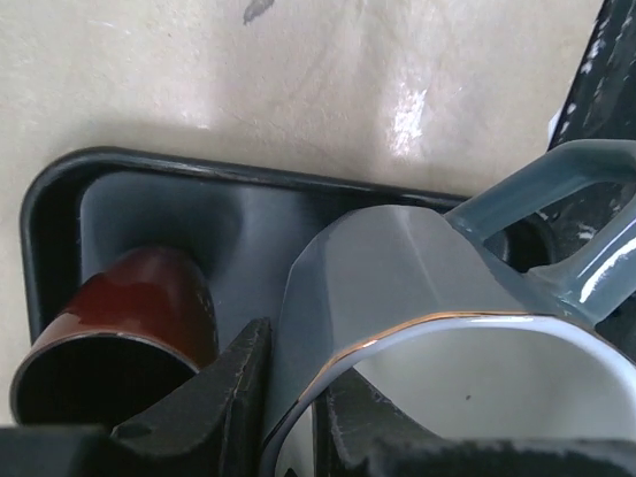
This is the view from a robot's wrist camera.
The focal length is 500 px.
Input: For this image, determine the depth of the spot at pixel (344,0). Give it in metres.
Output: About 0.195 metres.
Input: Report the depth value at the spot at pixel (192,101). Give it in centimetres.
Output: About 20.6 centimetres.
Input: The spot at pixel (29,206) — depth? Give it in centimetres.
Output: About 19.2 centimetres.
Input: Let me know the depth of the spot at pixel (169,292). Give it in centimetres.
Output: About 18.4 centimetres.
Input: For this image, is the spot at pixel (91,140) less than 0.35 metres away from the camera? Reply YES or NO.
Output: YES.
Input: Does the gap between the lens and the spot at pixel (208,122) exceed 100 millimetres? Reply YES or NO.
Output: YES.
